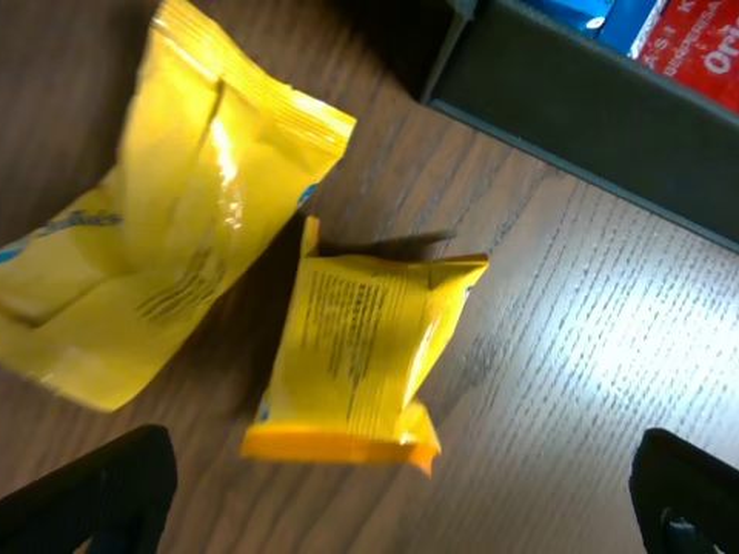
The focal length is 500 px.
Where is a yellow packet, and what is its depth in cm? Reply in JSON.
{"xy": [79, 307], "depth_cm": 13.7}
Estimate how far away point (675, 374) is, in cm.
18.9
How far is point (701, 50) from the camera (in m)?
0.136
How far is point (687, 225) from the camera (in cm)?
17.9
